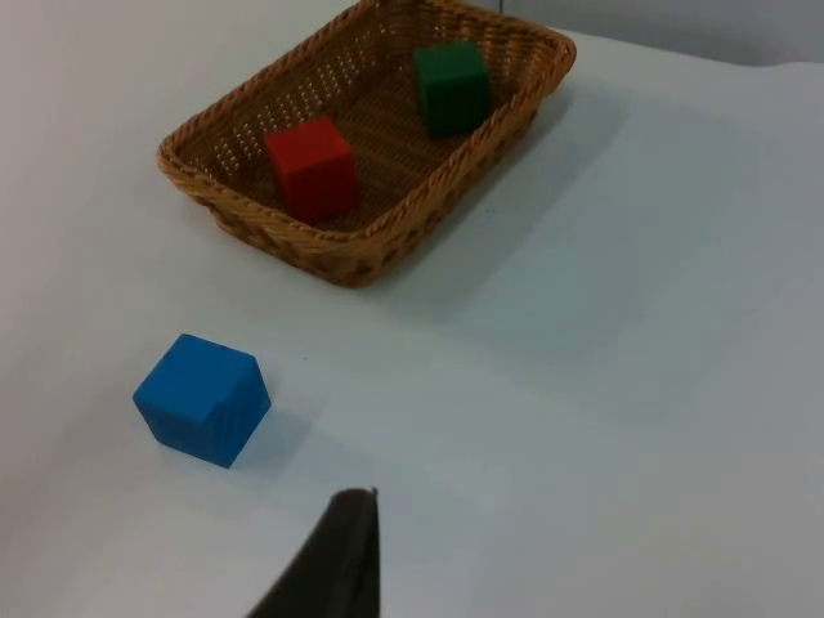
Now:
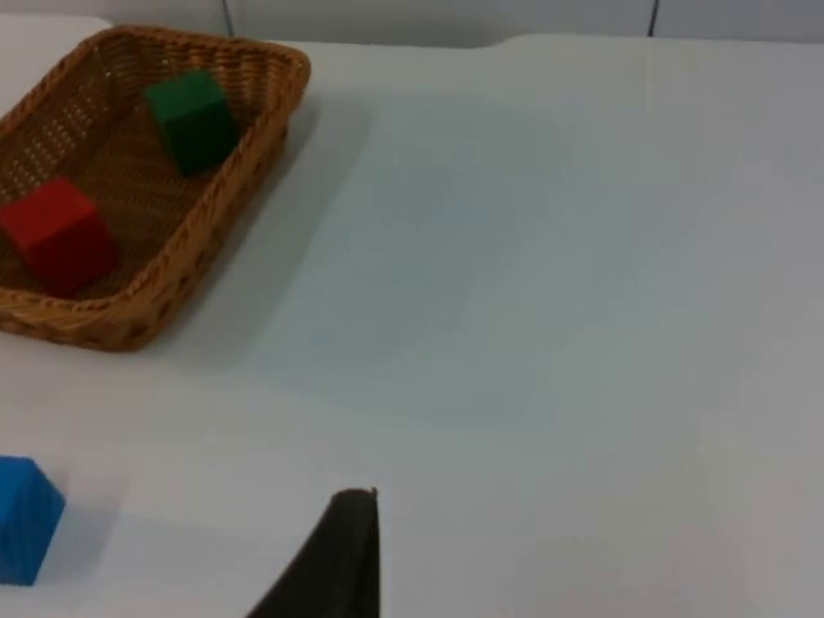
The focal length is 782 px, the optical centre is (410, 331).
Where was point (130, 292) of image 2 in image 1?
[368, 233]
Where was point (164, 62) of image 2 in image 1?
[435, 28]
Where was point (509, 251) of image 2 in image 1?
[737, 276]
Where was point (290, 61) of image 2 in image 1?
[556, 46]
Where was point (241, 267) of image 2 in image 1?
[464, 233]
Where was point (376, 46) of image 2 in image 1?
[642, 47]
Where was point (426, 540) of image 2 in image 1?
[589, 533]
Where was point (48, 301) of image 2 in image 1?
[296, 224]
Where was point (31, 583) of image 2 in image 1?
[228, 467]
